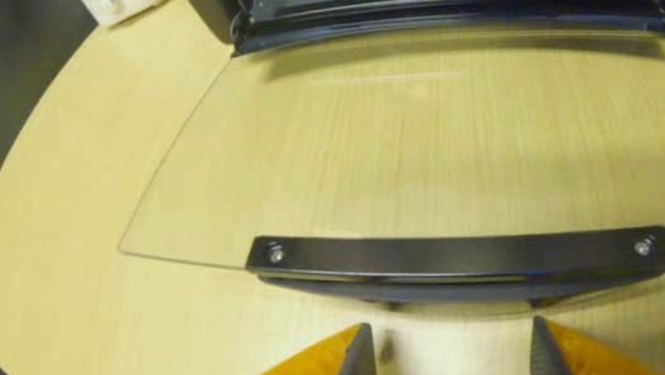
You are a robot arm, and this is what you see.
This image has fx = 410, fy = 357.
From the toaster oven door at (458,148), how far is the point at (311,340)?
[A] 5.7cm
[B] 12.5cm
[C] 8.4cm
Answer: [B] 12.5cm
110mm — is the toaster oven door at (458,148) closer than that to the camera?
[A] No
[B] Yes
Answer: [A] No
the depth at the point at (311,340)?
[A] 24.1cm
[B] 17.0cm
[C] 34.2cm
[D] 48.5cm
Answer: [B] 17.0cm
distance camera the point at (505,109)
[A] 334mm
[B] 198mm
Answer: [B] 198mm
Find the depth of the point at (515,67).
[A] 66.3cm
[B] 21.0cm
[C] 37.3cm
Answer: [B] 21.0cm
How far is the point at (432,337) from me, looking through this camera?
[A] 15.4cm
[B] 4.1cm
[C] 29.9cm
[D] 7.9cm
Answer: [A] 15.4cm
